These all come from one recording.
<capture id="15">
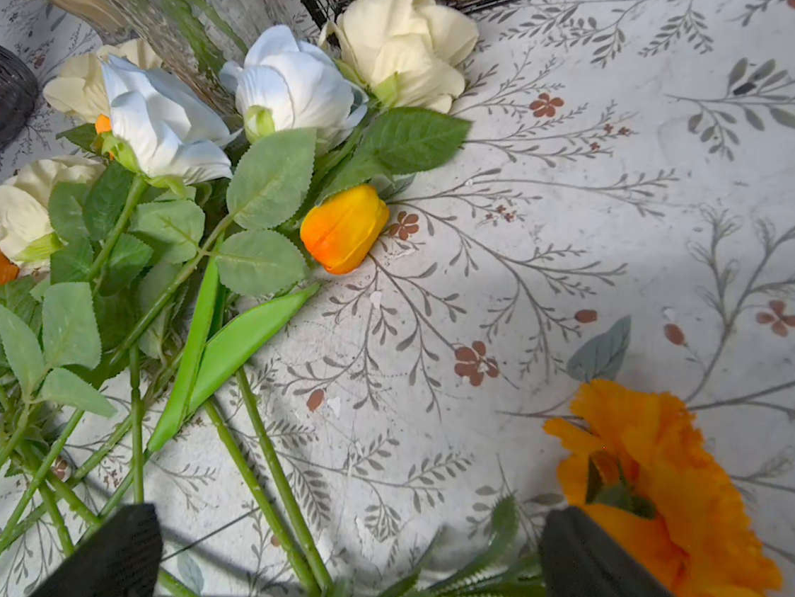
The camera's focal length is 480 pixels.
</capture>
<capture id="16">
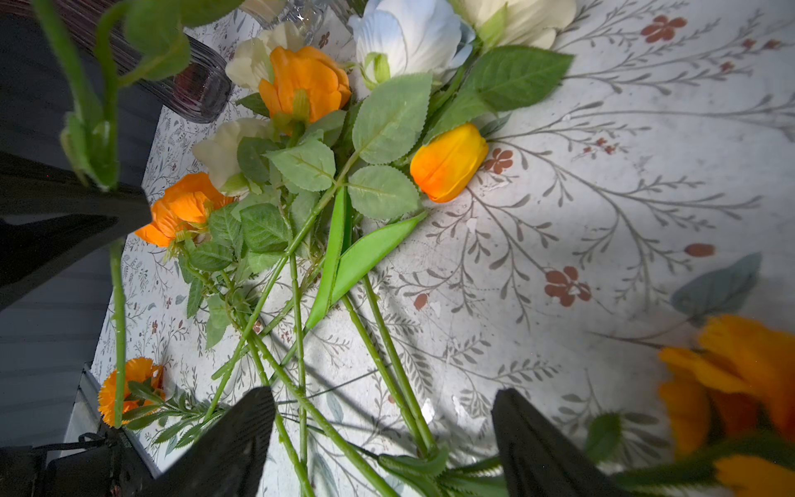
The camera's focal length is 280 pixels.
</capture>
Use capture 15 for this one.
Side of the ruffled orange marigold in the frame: right.
